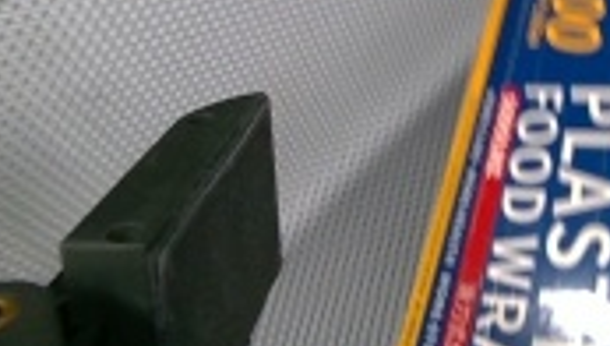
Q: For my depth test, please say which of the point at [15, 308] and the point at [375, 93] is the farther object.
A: The point at [375, 93] is further.
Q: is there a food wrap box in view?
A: Yes, a food wrap box is in view on the right.
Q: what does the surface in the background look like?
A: It's a grey surface with a fine, regular dotted or ridged texture.
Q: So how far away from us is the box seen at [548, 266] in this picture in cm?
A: Somewhere near 16.2 centimeters.
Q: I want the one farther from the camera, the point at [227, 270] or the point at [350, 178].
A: Looks like the point at [350, 178].
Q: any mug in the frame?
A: No, there's no mug in view.
